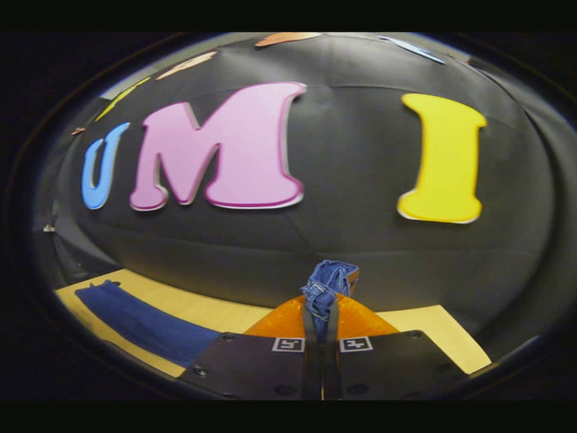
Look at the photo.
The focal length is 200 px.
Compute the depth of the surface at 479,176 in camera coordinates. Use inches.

9.9 in.

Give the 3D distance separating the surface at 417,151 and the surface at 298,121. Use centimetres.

23.4 cm.

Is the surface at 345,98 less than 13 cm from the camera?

No.

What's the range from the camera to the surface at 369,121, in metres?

0.285 m.

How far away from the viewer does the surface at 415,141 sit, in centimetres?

27.6 cm.

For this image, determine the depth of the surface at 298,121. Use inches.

12.4 in.

